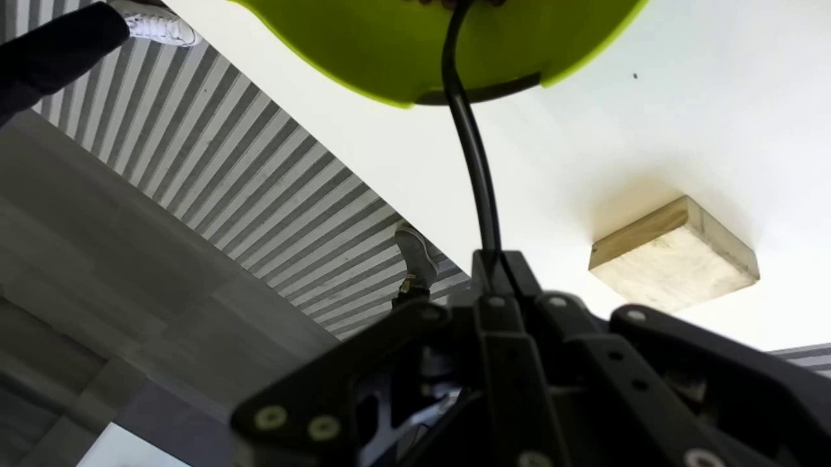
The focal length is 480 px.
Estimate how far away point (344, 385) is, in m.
0.093
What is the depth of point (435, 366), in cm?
12.1
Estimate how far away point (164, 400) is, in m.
4.262
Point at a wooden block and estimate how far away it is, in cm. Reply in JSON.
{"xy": [673, 261], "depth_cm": 30.7}
